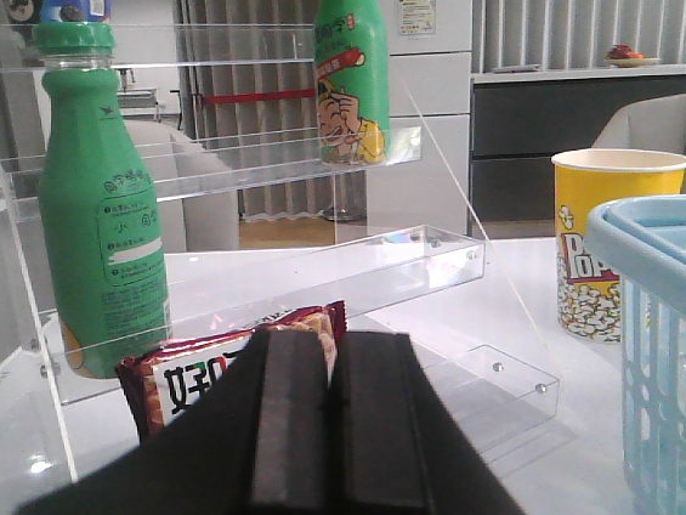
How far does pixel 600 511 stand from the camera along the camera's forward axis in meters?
0.39

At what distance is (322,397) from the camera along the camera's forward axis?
97 millimetres

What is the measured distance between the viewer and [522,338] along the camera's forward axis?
0.63 m

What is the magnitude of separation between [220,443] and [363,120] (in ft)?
1.48

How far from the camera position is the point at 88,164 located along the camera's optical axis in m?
0.33

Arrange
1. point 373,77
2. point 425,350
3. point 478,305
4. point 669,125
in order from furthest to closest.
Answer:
point 669,125, point 478,305, point 425,350, point 373,77

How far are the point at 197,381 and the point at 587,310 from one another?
1.386 ft

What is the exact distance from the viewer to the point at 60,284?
1.146 ft

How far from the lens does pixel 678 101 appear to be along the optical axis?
1593mm

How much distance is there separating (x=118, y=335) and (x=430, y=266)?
9.56 inches

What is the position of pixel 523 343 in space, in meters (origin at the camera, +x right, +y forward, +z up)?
(0.184, 0.616, -0.087)

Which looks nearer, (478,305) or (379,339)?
(379,339)

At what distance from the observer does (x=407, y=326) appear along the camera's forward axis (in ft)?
2.19

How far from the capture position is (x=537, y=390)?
0.53 metres

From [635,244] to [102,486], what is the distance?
0.942 feet

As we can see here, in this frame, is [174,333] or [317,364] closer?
[317,364]

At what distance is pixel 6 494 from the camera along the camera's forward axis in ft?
1.39

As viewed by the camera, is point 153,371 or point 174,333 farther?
point 174,333

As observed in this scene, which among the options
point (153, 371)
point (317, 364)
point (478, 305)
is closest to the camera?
point (317, 364)

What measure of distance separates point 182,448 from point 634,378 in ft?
1.12

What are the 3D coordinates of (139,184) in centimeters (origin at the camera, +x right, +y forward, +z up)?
(-11.9, 34.6, 4.3)

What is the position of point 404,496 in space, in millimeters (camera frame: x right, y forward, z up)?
(7, 71, -28)

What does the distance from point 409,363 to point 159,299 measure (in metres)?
0.29
